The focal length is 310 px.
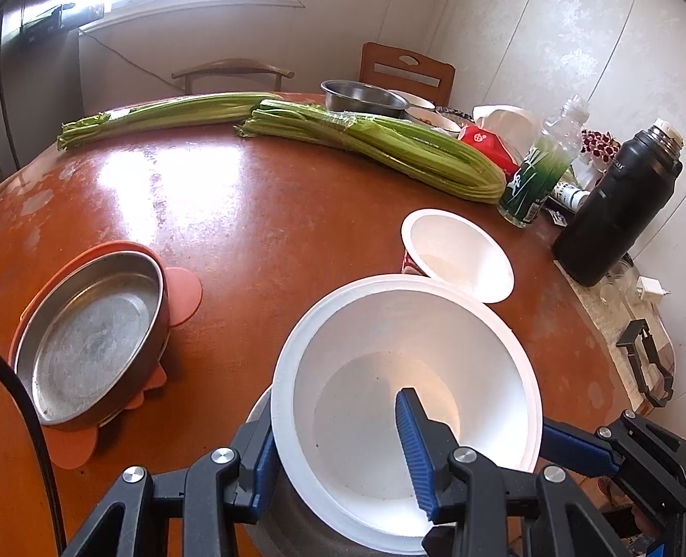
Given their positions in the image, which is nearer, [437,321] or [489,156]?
[437,321]

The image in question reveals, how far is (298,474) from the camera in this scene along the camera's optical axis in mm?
79

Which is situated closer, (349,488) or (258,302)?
(349,488)

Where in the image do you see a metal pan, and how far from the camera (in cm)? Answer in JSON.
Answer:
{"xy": [87, 337], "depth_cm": 15.8}

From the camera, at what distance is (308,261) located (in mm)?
275

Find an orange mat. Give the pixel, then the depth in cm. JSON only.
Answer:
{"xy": [183, 297], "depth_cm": 18.3}

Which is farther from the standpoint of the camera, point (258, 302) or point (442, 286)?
point (258, 302)

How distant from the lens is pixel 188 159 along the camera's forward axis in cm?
35.7

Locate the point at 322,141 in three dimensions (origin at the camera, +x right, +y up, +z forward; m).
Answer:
(-0.030, 0.205, 0.430)

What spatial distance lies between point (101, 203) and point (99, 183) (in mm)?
55

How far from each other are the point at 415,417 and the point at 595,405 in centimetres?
30.6

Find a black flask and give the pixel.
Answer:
(616, 207)

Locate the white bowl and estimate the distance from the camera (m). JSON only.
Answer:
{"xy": [353, 417], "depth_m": 0.133}

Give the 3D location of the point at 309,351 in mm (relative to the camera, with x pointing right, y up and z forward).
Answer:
(-12, -26, 106)

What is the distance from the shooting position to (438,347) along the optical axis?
0.463 feet

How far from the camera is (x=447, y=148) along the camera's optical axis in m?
0.400

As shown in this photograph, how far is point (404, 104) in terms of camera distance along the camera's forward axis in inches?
20.19

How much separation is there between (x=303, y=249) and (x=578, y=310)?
1.204 ft

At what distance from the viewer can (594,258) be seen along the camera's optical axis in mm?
343

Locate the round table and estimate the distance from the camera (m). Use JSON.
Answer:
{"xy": [259, 227], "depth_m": 0.292}

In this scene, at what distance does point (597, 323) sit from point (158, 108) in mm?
746

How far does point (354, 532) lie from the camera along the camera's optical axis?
0.073m

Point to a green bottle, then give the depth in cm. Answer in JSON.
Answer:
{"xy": [536, 176], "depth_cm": 36.1}
